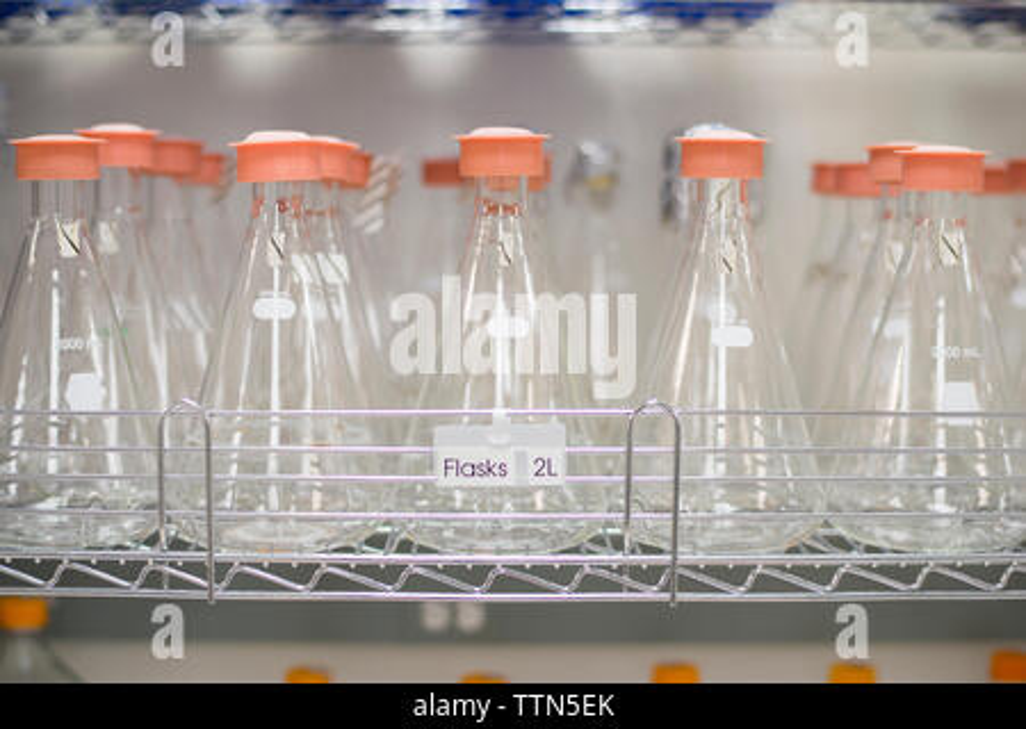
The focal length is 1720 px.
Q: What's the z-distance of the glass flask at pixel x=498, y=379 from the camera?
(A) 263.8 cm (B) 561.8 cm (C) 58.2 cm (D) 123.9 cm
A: (D)
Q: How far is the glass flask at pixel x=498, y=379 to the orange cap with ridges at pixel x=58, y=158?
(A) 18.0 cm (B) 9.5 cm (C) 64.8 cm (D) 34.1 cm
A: (D)
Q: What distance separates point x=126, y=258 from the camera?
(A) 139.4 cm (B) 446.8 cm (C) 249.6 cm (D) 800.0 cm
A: (A)
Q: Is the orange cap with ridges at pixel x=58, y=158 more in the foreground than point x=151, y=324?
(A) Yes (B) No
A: (A)
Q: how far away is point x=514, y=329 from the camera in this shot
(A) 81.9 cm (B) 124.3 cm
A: (B)
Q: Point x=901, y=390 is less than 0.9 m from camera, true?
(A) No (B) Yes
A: (A)
